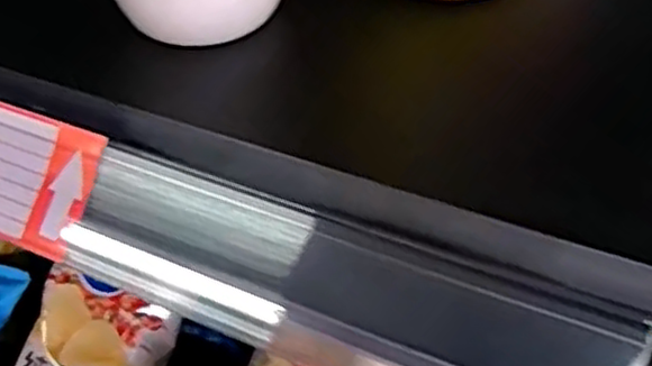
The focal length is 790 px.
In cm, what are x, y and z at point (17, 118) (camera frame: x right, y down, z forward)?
(-9.4, -1.9, 22.8)

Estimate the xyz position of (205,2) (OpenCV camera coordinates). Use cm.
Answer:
(-3.6, -5.4, 23.1)

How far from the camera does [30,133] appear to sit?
228mm

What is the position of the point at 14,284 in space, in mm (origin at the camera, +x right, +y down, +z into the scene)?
(-234, 77, 568)

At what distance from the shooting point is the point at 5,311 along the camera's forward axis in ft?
1.849

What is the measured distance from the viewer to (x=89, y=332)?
0.534 meters

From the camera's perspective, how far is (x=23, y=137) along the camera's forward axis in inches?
8.97

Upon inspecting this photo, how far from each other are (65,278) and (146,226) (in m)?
0.342

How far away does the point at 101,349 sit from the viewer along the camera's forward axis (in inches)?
20.99

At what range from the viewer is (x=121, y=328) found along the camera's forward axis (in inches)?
20.85

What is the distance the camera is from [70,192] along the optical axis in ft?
0.725

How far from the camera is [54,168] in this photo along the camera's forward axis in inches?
8.75

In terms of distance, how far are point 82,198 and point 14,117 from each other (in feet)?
0.116

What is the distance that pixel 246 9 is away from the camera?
240 millimetres
